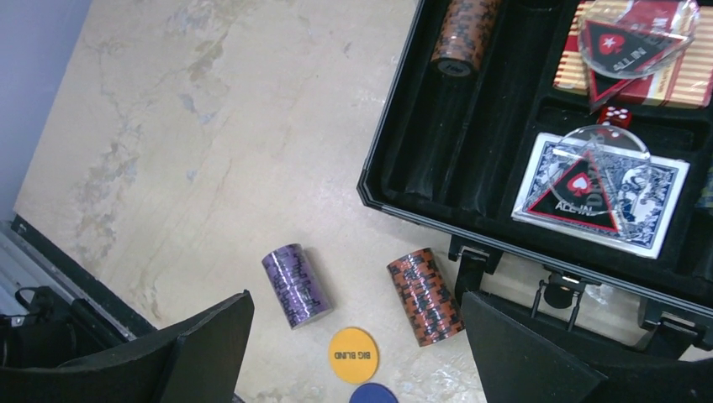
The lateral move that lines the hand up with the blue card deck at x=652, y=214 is 18.9 cm to the right.
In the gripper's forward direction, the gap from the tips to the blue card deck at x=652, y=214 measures 8.1 cm.
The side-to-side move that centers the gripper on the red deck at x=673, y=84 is 20.7 cm to the right.
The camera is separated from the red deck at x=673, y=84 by 23.5 cm.
